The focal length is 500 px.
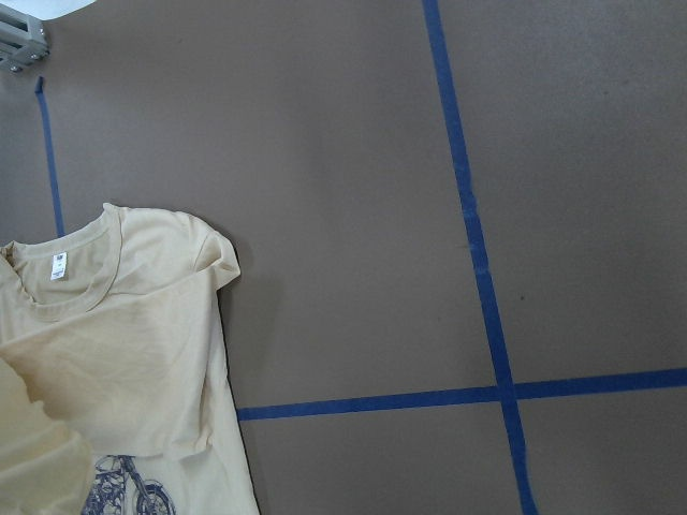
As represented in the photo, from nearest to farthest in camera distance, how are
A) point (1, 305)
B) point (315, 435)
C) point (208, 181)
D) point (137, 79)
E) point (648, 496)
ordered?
1. point (648, 496)
2. point (315, 435)
3. point (208, 181)
4. point (137, 79)
5. point (1, 305)

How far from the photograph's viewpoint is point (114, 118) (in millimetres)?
464

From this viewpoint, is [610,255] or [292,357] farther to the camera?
[292,357]

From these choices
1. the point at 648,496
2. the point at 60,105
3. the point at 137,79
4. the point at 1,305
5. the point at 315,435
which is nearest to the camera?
the point at 648,496

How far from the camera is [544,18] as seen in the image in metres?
0.304

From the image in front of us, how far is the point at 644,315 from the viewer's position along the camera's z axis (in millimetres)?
281

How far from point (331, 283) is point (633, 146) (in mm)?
211

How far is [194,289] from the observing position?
38.8 centimetres

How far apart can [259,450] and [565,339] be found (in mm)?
243

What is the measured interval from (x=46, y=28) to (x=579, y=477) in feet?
1.995

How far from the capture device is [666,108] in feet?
0.909

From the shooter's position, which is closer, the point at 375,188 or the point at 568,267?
the point at 568,267

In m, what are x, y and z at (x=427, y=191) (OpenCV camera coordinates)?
(0.056, -0.044, 0.336)

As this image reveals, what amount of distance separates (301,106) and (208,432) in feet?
0.867

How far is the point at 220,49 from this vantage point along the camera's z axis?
411mm

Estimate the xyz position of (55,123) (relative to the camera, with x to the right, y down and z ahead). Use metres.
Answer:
(-0.293, -0.134, 0.501)

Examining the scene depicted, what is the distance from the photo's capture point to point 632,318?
284 millimetres

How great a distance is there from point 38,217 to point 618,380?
53.8 cm

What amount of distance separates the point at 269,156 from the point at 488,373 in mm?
228

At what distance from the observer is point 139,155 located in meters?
0.451

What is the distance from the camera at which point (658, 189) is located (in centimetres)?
27.9

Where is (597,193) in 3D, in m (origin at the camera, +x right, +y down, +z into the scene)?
(0.149, -0.037, 0.292)

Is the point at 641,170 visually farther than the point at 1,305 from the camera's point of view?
No
